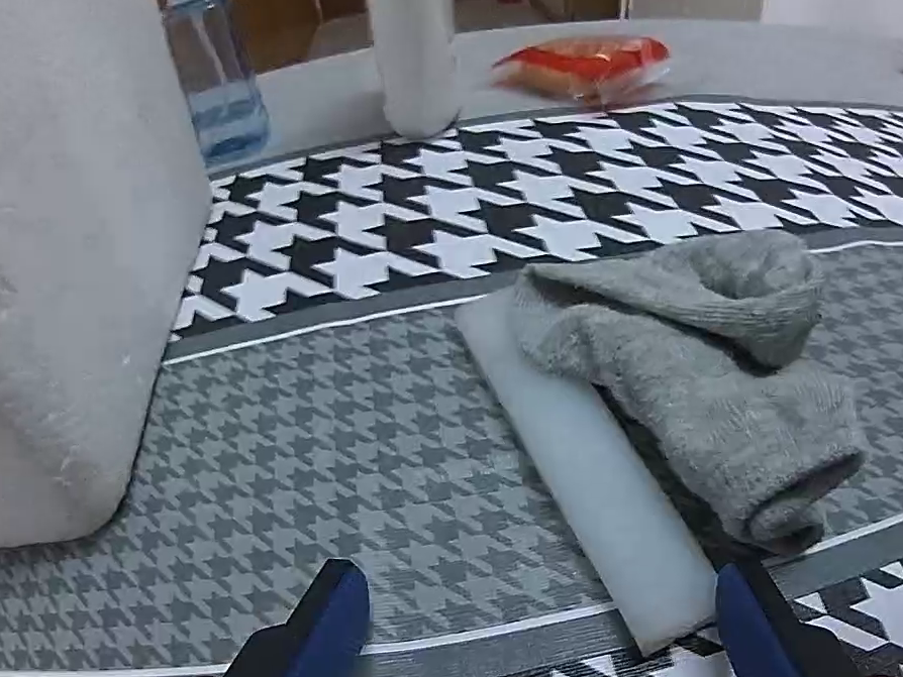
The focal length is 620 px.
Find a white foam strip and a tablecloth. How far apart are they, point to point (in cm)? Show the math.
White foam strip: pixel (580, 459), depth: about 14.1 cm
Tablecloth: pixel (334, 427), depth: about 16.0 cm
Difference in the image plane: about 6.4 cm
Depth difference = 16.0 - 14.1 = 1.9 cm
Distance = sqrt(difference in the image plane^2 + depth difference^2) = sqrt(6.4^2 + 1.9^2) = 6.7 cm
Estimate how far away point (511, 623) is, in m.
0.126
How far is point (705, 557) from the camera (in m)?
0.129
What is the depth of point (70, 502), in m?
0.123
